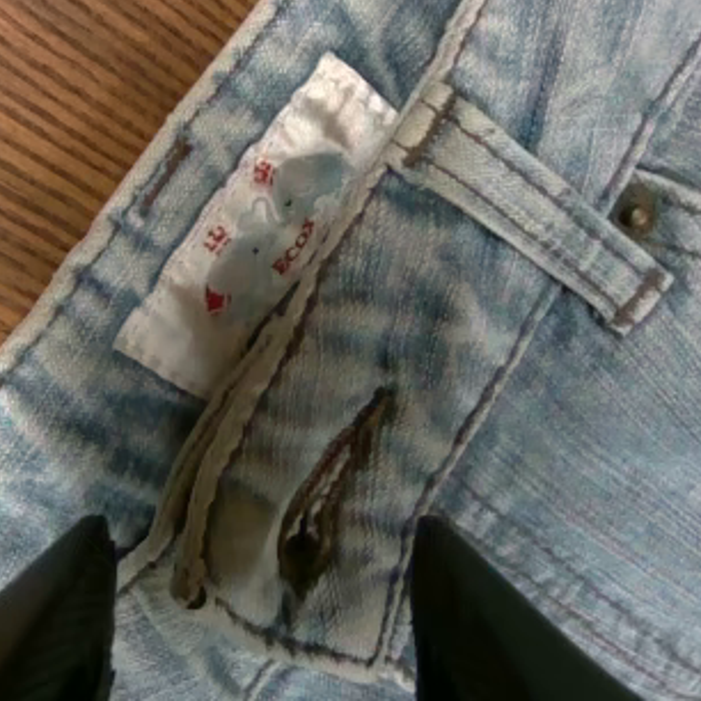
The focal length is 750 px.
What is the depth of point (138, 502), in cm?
12.1
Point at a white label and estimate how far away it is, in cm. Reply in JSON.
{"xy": [234, 266], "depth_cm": 11.5}
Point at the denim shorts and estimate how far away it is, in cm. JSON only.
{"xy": [530, 273], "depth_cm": 12.9}
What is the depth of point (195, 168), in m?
0.108
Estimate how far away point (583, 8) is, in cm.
12.1
